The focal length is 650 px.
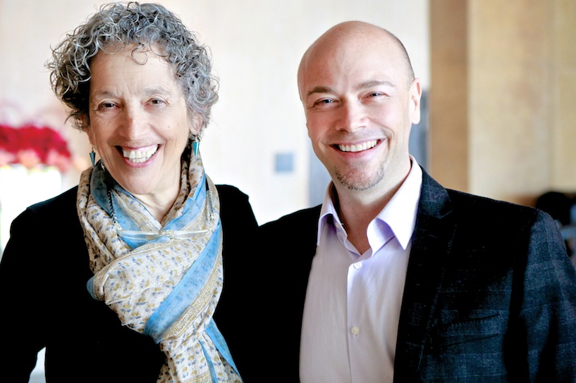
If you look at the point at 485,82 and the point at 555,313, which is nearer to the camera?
the point at 555,313

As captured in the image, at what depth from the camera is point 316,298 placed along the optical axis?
154 cm

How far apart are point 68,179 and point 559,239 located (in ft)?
11.8

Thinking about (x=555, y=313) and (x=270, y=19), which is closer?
(x=555, y=313)

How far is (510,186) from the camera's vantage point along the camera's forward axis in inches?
191

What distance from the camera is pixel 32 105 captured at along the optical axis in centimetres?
426

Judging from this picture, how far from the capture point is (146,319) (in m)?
1.47

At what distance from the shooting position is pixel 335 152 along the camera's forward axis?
152 cm

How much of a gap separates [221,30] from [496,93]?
6.75ft

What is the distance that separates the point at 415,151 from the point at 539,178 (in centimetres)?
101

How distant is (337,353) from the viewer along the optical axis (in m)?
1.46

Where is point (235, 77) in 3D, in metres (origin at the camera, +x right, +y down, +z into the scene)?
(-0.39, -0.86, 4.90)

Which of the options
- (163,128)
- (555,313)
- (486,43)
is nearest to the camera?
(555,313)

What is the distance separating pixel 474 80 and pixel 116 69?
364 cm

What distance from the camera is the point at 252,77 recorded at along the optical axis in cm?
494

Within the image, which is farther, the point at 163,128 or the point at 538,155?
the point at 538,155

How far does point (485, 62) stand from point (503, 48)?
0.18 m

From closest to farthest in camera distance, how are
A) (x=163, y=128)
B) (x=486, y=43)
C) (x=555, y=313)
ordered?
(x=555, y=313) < (x=163, y=128) < (x=486, y=43)

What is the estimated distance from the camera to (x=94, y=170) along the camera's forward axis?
1.65 metres

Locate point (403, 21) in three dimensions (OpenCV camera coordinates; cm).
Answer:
(93, -138, 534)

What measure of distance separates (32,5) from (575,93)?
4.12 metres

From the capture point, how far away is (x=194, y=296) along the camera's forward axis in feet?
5.04

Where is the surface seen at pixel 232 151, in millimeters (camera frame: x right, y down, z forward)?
(-422, -301, 4917)
